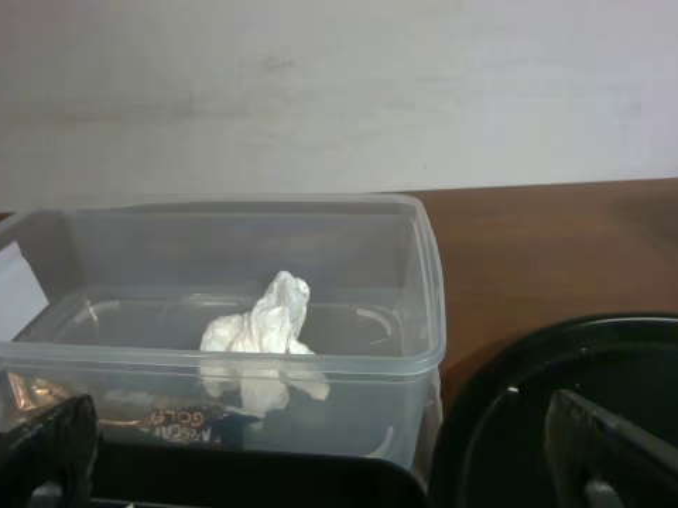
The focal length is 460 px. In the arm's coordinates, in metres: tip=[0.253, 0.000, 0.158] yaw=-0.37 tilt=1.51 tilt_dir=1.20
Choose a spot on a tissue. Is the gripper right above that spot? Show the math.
Tissue: pixel (262, 332)
Going straight down, the gripper lands: below the image
Gap right in the image ≈ -0.048 m
Gap up in the image ≈ 0.182 m
Image right, in the arm's axes = (cos(yaw), sin(yaw)) = (cos(-0.37), sin(-0.37)) = (0.932, -0.362)
Image up, in the arm's axes = (-sin(yaw), cos(yaw)) = (0.362, 0.932)
Move = gap right × image right + gap up × image up = -0.048 × (0.932, -0.362) + 0.182 × (0.362, 0.932) = (0.021, 0.187) m
Target = tip + move = (0.253, 0.000) + (0.021, 0.187) = (0.274, 0.187) m
Distance to move = √(0.021² + 0.187²) = 0.188 m
Lined up (within 0.02 m)? 0.188 ≥ 0.02, so no
